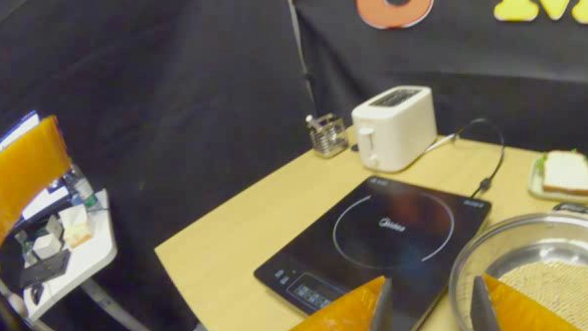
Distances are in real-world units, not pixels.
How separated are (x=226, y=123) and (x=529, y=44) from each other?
0.955 metres

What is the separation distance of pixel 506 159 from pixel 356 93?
0.602 meters

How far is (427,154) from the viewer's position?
750mm

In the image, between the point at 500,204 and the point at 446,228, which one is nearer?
the point at 446,228

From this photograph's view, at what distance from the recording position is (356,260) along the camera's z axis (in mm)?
429

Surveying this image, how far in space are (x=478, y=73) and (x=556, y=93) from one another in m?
0.228

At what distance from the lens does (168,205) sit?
1209 millimetres

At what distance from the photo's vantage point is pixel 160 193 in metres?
1.190

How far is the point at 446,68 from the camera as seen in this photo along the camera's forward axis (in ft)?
2.590

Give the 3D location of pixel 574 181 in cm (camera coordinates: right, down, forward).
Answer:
(50.9, 3.9, 42.4)

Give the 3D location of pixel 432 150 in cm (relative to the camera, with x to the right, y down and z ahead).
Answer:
(35.0, -4.4, 76.0)

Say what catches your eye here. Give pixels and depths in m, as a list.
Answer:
- pot (554, 279): 0.314 m
- cooktop (375, 240): 0.456 m

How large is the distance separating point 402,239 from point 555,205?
314 millimetres

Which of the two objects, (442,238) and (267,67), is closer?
(442,238)

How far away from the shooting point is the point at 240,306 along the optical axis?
466 millimetres

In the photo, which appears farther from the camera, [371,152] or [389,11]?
[389,11]

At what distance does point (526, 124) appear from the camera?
2.229ft

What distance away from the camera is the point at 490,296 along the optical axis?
102 millimetres
